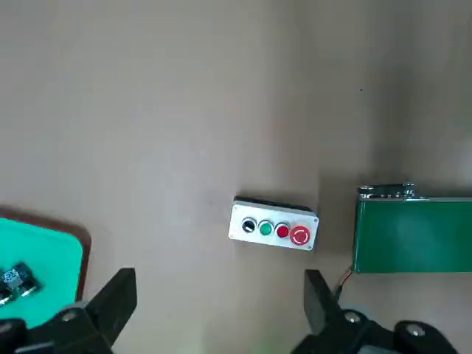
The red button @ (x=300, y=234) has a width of four centimetres.
